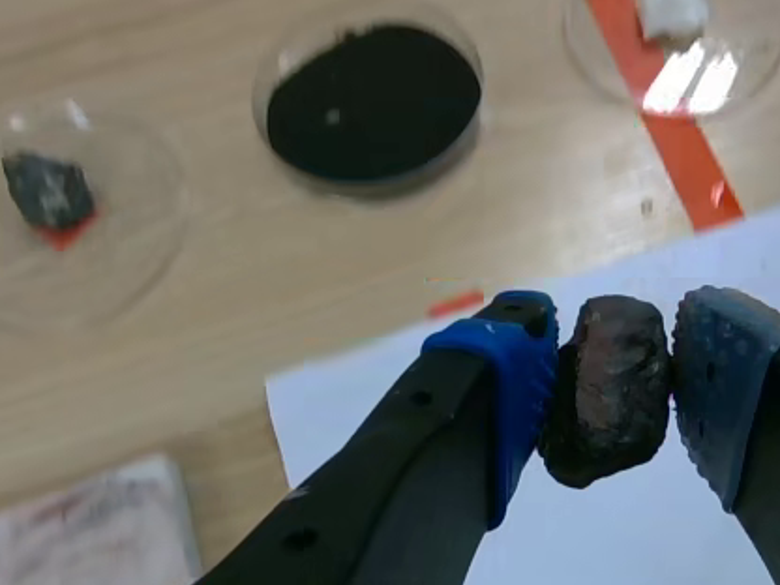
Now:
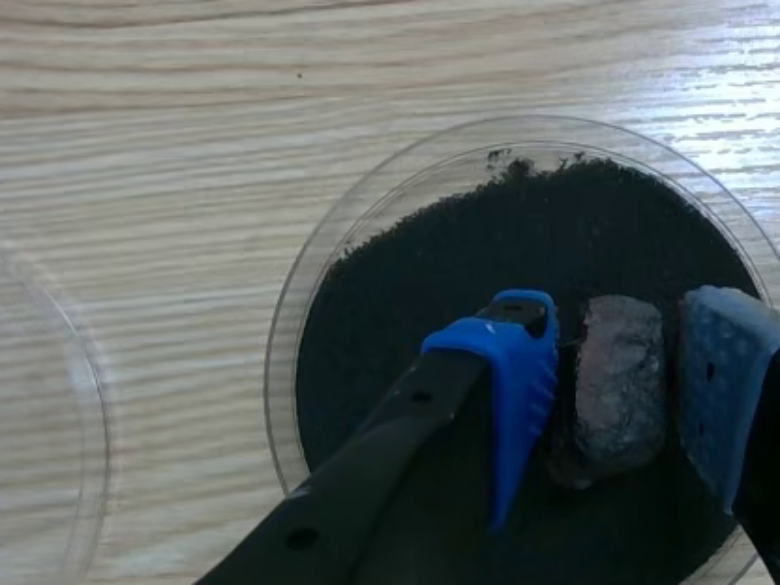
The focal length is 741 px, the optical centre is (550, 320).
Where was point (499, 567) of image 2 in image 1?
[373, 163]
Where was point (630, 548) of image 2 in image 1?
[431, 144]
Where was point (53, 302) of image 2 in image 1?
[146, 117]
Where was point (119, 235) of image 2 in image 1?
[171, 85]
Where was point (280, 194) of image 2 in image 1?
[243, 52]
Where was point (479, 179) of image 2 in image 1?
[331, 26]
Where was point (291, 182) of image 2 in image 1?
[247, 47]
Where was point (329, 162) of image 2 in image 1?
[263, 36]
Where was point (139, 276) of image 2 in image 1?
[185, 98]
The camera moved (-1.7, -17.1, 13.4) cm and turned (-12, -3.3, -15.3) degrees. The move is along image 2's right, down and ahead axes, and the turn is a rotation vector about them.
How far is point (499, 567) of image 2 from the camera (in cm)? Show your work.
In image 1: (373, 163)
Lens distortion: small
Without the rotation = (373, 163) rotated by (12, 3.3, 15.3) degrees = (478, -44)
Shift in y = -44 − 567 = -611 px
Pixels from centre = -44 − 320 = -364 px
Depth = (focal length × move down − pixels from centre × move ahead) / shift = (741 × (-17.1) − (-364) × 13.4) / (-611) = (-12671.1 − (-4877.6)) / (-611) = -7793.5 / (-611) = 12.8 cm
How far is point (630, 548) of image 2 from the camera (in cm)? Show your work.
In image 1: (431, 144)
Lens distortion: small
Without the rotation = (431, 144) rotated by (12, 3.3, 15.3) degrees = (542, -50)
Shift in y = -50 − 548 = -598 px
Pixels from centre = -50 − 320 = -370 px
Depth = (focal length × move down − pixels from centre × move ahead) / shift = (741 × (-17.1) − (-370) × 13.4) / (-598) = (-12671.1 − (-4958)) / (-598) = -7713.1 / (-598) = 12.9 cm
